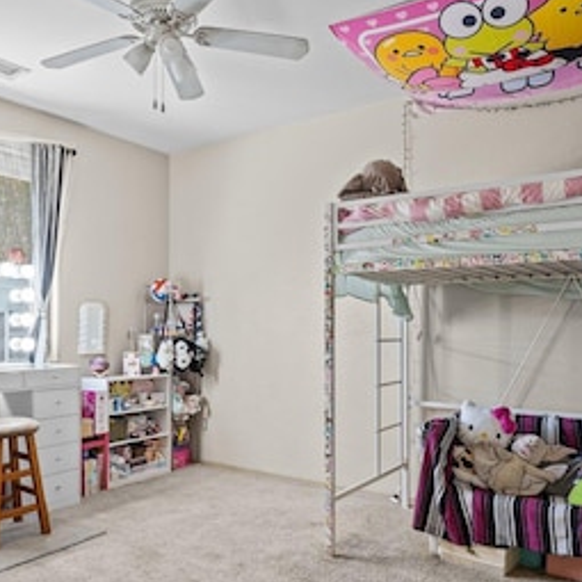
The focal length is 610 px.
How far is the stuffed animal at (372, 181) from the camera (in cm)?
314.8
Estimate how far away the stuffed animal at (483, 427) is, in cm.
324.4
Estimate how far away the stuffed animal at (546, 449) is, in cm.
307.2
